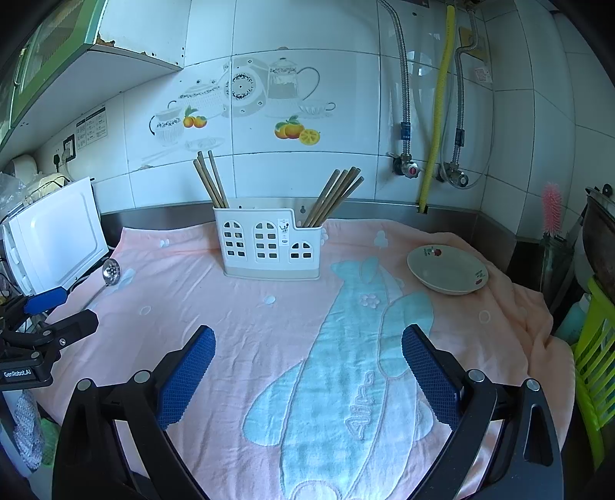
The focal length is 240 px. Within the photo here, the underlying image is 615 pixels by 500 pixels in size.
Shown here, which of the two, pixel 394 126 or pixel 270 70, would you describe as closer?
pixel 270 70

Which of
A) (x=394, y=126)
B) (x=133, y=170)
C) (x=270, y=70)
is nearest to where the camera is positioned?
(x=270, y=70)

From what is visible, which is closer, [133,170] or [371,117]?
[371,117]

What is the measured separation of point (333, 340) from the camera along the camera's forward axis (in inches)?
12.63

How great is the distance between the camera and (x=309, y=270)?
0.444 m

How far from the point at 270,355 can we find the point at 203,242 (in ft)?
1.143

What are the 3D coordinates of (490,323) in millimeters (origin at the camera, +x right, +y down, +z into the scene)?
(316, 106, 306)

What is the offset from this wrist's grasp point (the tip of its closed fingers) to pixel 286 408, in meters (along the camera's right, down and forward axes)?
(-0.025, 0.129, 0.101)

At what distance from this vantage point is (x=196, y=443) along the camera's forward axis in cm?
17.8

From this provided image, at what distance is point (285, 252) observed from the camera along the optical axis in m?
0.421

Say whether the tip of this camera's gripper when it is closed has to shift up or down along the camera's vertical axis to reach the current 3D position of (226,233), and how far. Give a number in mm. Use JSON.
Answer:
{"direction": "up", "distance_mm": 87}

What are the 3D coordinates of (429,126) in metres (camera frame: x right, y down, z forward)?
(0.286, -0.315, 0.430)

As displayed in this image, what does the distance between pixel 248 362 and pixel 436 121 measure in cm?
57.1

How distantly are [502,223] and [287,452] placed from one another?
25.02 inches

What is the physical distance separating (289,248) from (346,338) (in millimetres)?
184

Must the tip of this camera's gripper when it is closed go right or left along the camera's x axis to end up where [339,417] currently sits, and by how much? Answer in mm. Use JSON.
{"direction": "right", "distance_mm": 35}

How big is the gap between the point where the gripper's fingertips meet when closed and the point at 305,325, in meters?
0.226

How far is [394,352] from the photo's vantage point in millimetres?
294

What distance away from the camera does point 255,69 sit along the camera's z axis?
379mm

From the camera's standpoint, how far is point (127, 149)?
1.483ft

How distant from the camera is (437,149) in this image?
1.439ft

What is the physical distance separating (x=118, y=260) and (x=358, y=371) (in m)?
0.621

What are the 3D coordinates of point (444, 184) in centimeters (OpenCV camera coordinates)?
(34.3, -19.4, 49.8)

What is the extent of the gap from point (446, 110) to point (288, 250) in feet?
1.532

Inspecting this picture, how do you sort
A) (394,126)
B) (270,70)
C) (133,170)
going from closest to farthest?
(270,70), (394,126), (133,170)

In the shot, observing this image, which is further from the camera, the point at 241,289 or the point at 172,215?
the point at 172,215

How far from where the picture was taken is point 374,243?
1.788ft
